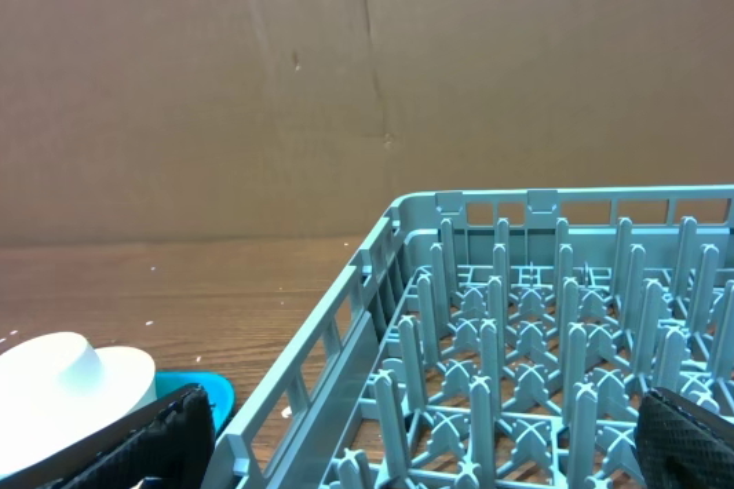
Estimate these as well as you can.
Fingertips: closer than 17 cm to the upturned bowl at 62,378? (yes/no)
No
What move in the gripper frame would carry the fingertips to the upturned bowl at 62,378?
23.4 cm to the left, 12.5 cm down and 15.1 cm forward
